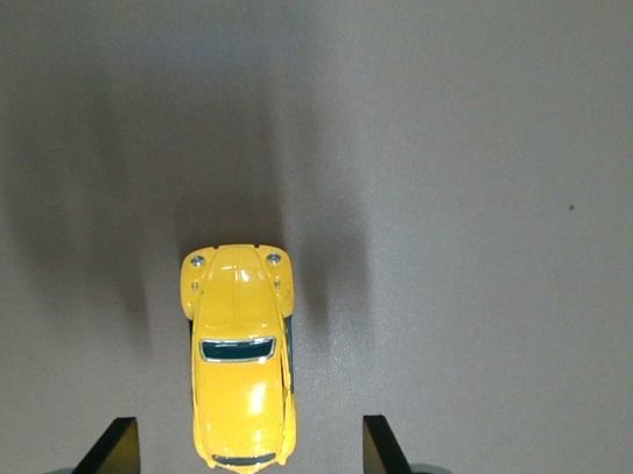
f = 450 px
**In this wrist-cam shot, should you move up or down to point straight at the yellow beetle car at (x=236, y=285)?**
up

**Forward distance along the tool axis, fingertips to the yellow beetle car?**
about 0.8 in

**Give the horizontal offset in the image from the fingertips to the yellow beetle car.**
0.3 in to the left

